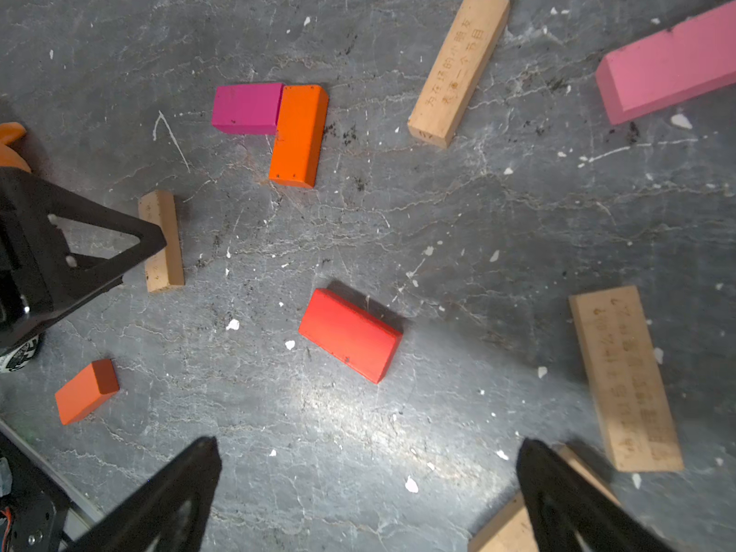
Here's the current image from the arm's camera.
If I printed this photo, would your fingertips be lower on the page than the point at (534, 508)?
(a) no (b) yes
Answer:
a
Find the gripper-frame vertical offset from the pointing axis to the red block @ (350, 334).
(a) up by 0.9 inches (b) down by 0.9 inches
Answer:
b
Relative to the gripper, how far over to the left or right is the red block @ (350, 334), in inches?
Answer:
Left by 0.6 inches
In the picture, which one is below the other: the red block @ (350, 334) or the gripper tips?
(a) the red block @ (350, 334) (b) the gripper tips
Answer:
b
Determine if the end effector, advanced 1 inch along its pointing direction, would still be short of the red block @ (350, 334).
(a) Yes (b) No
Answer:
a
